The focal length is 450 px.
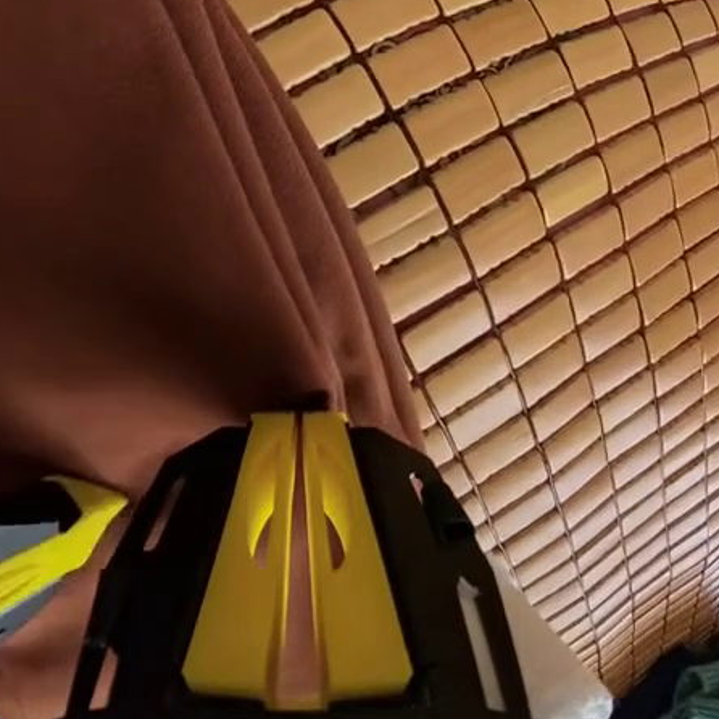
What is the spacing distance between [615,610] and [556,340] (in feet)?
0.94

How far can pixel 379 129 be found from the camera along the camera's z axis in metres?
0.17

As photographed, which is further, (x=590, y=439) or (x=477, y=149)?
(x=590, y=439)

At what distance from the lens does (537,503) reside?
0.871 feet

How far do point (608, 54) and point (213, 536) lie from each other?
0.27m

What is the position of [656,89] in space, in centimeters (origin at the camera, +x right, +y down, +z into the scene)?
(16.4, -14.8, 19.5)

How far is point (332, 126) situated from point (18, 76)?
4.63 inches

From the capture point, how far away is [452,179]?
0.19 m

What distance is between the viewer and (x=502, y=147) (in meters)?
0.19

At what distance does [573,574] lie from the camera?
11.88 inches

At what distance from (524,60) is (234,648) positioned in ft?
0.78

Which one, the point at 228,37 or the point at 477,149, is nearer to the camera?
the point at 228,37

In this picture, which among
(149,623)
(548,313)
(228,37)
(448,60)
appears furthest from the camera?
(548,313)

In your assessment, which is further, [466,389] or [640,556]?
[640,556]

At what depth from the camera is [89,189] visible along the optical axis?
12.4cm

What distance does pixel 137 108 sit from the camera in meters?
0.12

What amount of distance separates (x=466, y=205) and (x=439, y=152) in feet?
0.09

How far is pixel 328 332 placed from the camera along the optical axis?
175 millimetres

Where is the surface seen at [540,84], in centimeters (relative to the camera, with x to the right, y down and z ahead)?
(8.6, -12.8, 18.3)

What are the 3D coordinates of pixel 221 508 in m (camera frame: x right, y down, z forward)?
(-0.026, 0.029, 0.081)

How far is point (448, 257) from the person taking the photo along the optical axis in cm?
20.0

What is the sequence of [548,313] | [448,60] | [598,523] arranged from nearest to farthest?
1. [448,60]
2. [548,313]
3. [598,523]

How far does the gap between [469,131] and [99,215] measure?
0.500 ft
